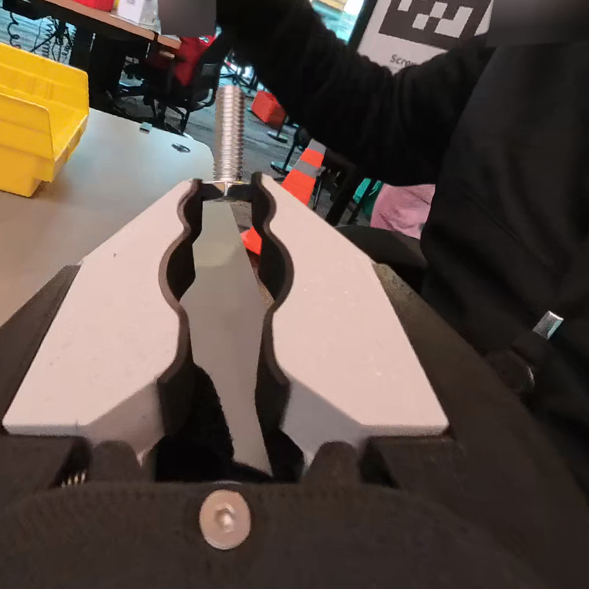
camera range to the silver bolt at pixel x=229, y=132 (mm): 123
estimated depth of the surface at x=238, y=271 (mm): 467
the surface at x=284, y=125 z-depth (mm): 4588
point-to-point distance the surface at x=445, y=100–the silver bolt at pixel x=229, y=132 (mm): 389
